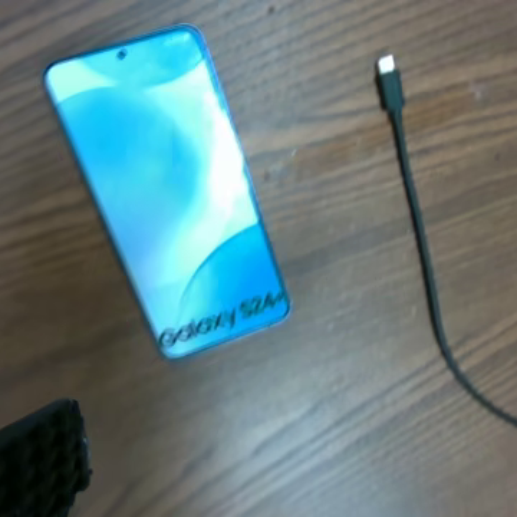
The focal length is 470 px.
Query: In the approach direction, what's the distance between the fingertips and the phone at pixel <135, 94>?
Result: The phone at pixel <135, 94>: 0.160 meters.
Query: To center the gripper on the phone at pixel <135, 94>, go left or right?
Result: Left, as far as I can tell.
